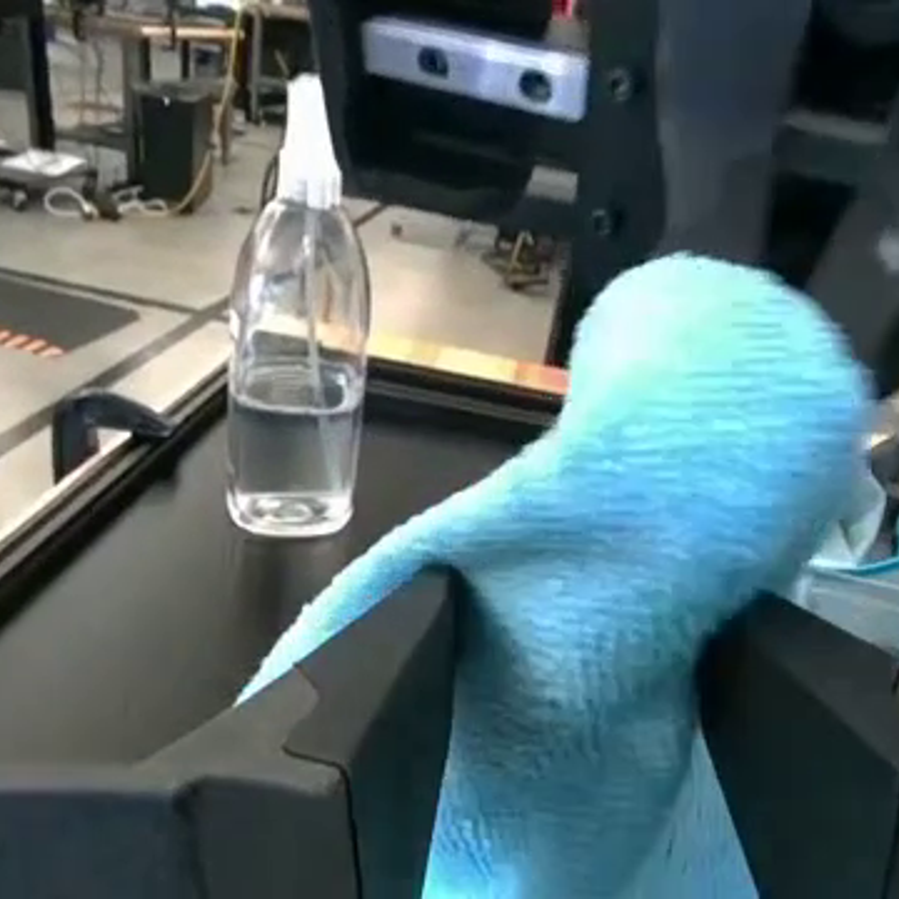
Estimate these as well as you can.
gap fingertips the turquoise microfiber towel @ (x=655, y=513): 3 centimeters
